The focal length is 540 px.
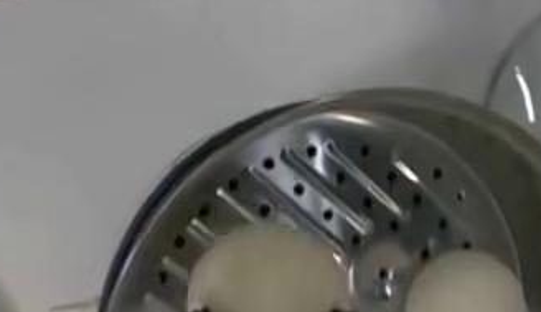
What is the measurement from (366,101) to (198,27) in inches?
9.19

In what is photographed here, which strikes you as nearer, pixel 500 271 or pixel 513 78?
pixel 500 271

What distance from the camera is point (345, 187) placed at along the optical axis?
33.8cm

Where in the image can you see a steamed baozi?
[266,291]

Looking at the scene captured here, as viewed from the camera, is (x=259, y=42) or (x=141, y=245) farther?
(x=259, y=42)

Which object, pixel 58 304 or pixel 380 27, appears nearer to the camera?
pixel 58 304

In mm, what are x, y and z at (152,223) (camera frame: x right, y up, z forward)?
(-63, -36, 282)

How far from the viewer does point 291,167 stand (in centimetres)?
32.7

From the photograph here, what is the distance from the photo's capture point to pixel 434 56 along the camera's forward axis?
529mm

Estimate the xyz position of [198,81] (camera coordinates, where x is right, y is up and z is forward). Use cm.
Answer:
(-6.2, 6.2, 46.2)

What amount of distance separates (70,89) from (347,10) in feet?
0.83

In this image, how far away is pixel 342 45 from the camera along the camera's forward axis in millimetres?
501

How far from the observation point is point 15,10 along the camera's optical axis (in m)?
0.42

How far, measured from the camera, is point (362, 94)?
0.879 feet

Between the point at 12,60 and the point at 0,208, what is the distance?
0.12 metres

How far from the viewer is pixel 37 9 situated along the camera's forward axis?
0.42 meters

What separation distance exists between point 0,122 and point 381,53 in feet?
1.10

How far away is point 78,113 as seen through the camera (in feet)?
1.42
